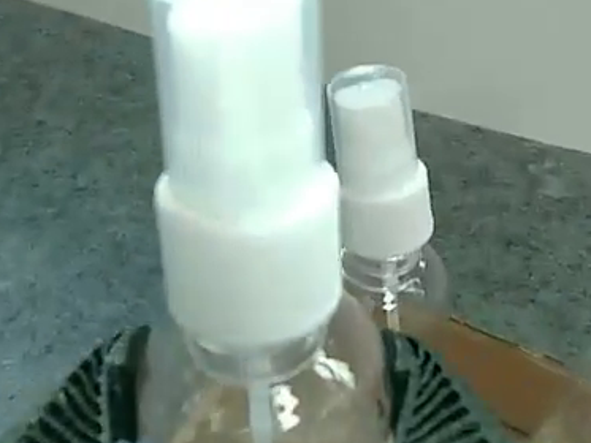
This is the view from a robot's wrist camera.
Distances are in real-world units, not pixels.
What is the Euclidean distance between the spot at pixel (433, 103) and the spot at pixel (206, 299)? 0.298 m
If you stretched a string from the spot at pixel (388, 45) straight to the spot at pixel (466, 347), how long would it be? 0.168 m
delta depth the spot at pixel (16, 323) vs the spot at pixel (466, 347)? 0.046 m
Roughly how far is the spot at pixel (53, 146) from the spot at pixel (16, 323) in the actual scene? 0.103 m
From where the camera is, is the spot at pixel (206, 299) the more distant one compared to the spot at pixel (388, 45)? nope
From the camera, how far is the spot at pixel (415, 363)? 0.109 m
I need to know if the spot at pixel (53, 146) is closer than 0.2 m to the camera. nope
